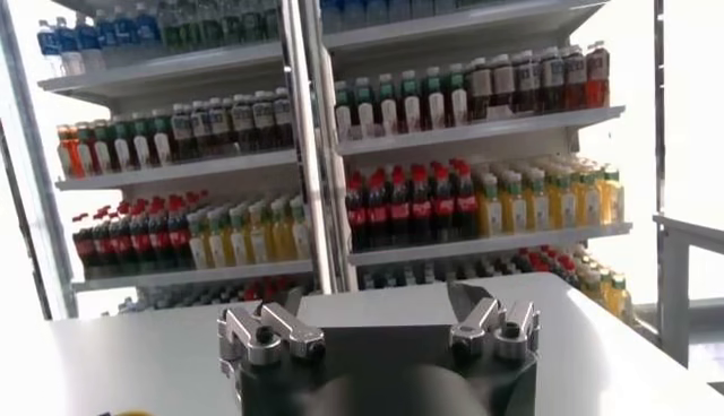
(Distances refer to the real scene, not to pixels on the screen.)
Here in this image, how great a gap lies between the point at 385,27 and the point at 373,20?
67 millimetres

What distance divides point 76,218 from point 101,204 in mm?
544

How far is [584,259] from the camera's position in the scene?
1.34 metres

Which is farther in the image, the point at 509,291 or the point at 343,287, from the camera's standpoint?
the point at 343,287

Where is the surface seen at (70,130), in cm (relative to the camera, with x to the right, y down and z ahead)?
(-102.5, -28.4, 129.1)

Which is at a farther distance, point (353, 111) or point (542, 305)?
point (353, 111)

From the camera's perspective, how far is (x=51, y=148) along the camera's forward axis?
1966mm

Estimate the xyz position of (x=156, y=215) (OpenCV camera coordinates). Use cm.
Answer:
(-72.1, 1.0, 128.5)

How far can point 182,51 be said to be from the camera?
49.64 inches

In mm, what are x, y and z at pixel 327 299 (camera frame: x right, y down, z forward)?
(-71, 158, 686)

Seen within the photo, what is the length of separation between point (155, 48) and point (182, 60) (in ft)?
0.42

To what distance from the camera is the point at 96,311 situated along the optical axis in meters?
2.05

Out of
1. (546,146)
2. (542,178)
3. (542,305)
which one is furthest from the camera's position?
(546,146)

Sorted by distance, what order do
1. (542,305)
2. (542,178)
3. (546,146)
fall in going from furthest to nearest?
(546,146)
(542,178)
(542,305)

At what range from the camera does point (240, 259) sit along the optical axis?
49.67 inches

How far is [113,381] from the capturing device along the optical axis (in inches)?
19.74

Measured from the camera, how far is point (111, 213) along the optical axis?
1.33 m

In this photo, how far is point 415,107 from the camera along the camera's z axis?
3.853ft

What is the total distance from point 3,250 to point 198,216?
1671 mm

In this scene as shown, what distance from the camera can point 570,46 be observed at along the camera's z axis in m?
1.14

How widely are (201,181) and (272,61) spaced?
2.015ft

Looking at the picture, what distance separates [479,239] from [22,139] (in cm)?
234.1

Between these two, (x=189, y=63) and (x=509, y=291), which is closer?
(x=509, y=291)
